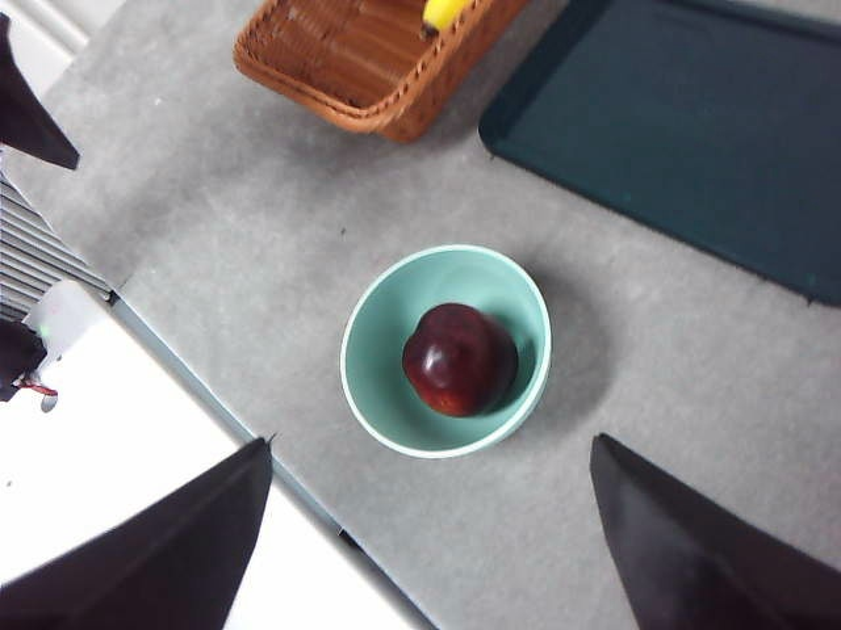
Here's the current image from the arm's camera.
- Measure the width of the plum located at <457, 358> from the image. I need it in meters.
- That'd be about 0.061 m.
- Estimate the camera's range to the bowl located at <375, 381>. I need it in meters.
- 0.348 m from the camera.
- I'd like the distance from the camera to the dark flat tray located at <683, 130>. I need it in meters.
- 0.366 m or so.
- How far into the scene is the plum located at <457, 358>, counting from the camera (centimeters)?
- It's roughly 30.6 cm from the lens.
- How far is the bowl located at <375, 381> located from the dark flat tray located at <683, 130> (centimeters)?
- It comes to 24.3 cm.
